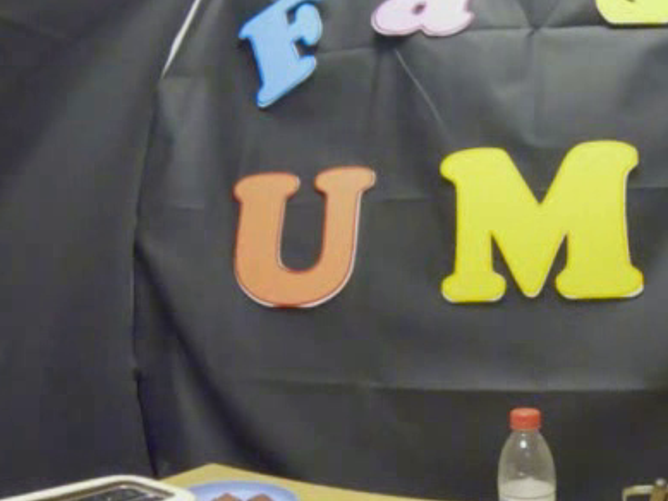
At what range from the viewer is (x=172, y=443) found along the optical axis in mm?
1164

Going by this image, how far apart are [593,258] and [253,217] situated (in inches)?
27.77

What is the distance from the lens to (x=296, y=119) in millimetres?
1206

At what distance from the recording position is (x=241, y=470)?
1023mm

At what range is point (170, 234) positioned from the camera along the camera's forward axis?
4.002 ft

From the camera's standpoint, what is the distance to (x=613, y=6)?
36.43 inches

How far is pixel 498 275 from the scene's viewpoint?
0.951 metres

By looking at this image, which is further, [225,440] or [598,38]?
[225,440]

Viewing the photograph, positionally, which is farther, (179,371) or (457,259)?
(179,371)

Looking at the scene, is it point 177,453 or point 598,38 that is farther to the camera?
point 177,453

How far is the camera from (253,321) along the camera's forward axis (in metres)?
1.143

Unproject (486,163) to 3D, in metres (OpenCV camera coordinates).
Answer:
(0.277, -0.185, 0.992)

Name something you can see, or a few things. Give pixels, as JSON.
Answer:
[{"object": "water bottle", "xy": [526, 496]}]

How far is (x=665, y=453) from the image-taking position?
757mm

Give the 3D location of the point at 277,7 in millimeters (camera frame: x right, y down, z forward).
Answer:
(-218, -685, 1301)

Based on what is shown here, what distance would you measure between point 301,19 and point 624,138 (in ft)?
2.763

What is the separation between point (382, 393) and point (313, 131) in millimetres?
627

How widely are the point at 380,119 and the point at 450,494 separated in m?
0.844
